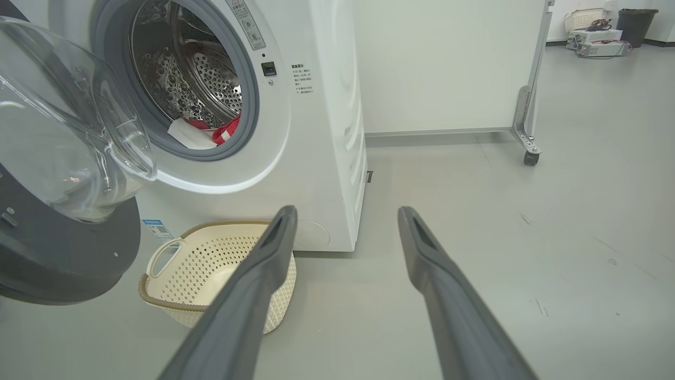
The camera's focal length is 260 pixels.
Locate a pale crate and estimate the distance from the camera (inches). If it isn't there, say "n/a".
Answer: (582, 19), 79.4 in
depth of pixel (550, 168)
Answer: 32.2 in
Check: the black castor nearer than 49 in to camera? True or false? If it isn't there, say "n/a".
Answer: true
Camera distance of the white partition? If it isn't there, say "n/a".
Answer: 33.6 in
